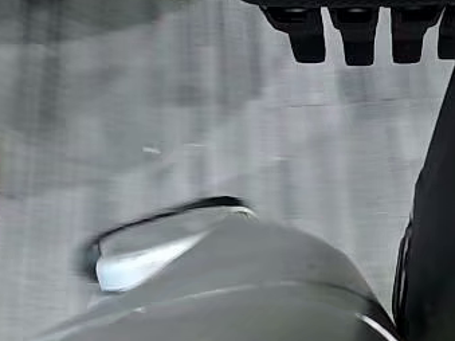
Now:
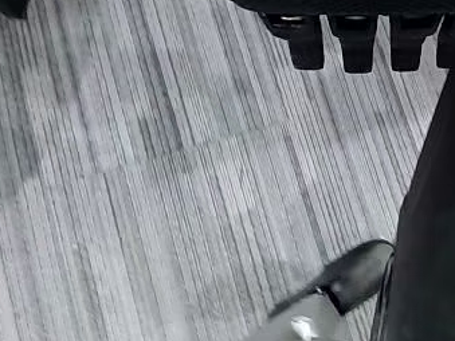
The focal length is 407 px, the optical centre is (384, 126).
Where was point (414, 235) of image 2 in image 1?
on the gripper
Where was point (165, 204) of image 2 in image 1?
[368, 135]
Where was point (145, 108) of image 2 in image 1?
hidden
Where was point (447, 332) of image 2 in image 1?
on the gripper
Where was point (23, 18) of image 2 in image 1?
out of view
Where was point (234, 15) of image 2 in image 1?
out of view
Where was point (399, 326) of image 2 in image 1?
on the gripper
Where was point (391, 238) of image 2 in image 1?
out of view
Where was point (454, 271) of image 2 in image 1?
on the gripper
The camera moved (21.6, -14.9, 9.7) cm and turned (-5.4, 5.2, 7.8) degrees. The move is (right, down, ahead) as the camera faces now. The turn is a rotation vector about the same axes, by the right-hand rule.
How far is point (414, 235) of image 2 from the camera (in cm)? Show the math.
Same point in image 1: it moves with the camera, so can't triangulate
Depth by eye ~ 6.9 cm
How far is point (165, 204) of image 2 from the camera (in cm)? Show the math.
Same point in image 1: (368, 135)
Lens distortion: small
Without the rotation = (368, 135) rotated by (5.4, -5.2, -7.8) degrees = (330, 101)
Parallax in x = 330 - 165 = 165 px
Pixels from centre = 330 - 384 = -54 px
Depth = (focal length * move right - pixels from centre * move ahead) / parallax = (407 * 21.6 - (-54) * 9.7) / 165 = (8791.2 - (-523.8)) / 165 = 9315 / 165 = 56.5 cm
